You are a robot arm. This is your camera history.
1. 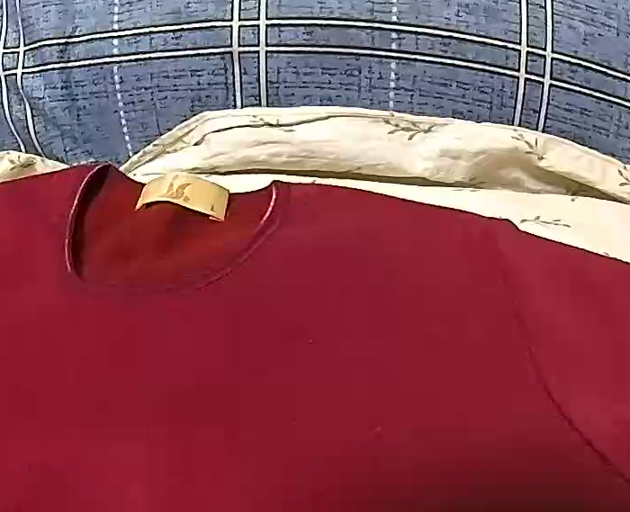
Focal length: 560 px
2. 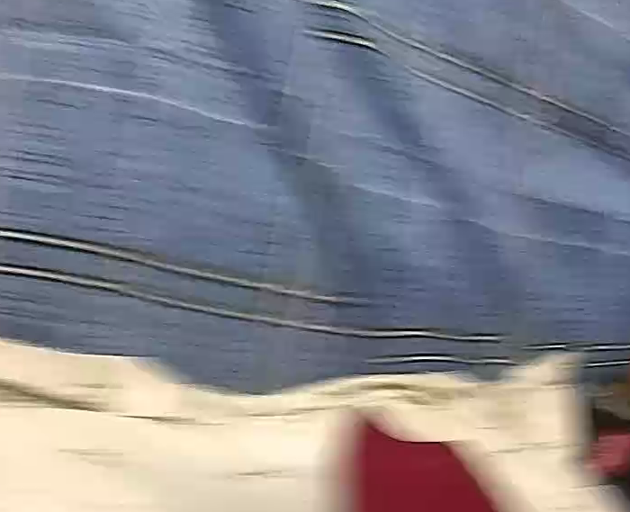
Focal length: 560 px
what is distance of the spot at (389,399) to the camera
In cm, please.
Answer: It's roughly 24.8 centimetres from the lens.
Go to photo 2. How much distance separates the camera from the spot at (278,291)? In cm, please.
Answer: It's roughly 24.3 centimetres from the lens.
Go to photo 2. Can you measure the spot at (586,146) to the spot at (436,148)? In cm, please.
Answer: They're about 9.7 centimetres apart.
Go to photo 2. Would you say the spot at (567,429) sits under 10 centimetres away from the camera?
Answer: no
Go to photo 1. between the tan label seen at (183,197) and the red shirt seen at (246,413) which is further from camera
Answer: Looks like the tan label.
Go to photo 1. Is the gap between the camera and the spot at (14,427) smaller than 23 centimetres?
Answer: yes
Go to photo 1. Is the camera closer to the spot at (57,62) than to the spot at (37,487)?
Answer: no
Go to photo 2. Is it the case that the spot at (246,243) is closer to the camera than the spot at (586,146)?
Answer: yes
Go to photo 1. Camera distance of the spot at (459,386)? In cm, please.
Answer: 15.5 centimetres.
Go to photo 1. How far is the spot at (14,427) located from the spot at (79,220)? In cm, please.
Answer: ~10.7 centimetres
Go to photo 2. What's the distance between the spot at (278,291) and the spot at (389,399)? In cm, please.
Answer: About 7.2 centimetres.
